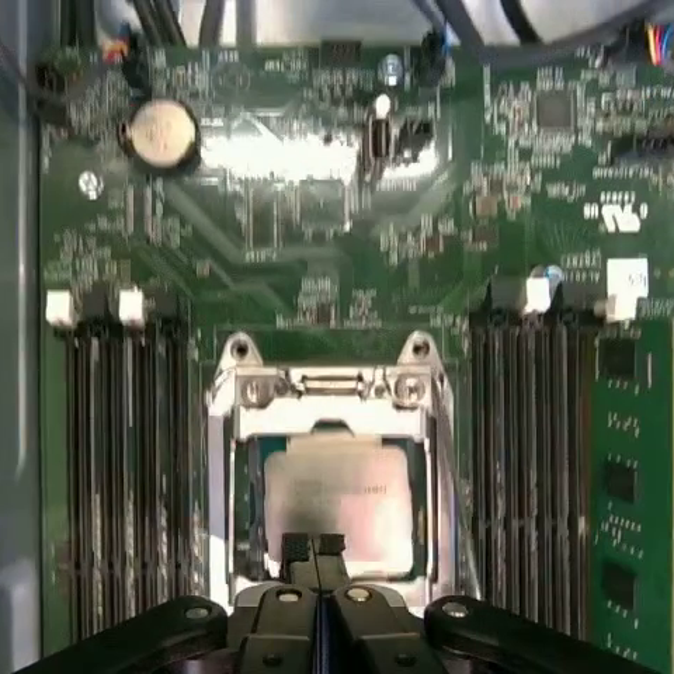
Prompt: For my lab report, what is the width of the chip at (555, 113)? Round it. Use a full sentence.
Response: To fit around the chip at (555, 113), the fingers should spread 0.01 meters.

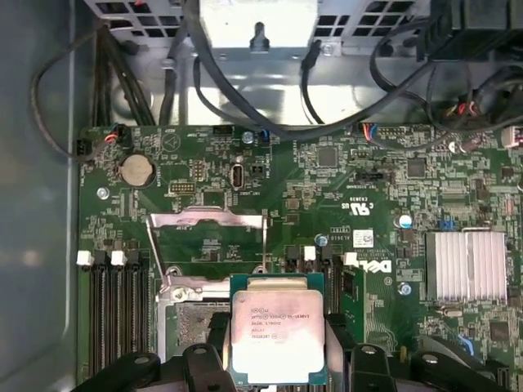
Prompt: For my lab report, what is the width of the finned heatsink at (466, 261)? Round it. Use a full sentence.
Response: To fit around the finned heatsink at (466, 261), the fingers should spread 0.05 meters.

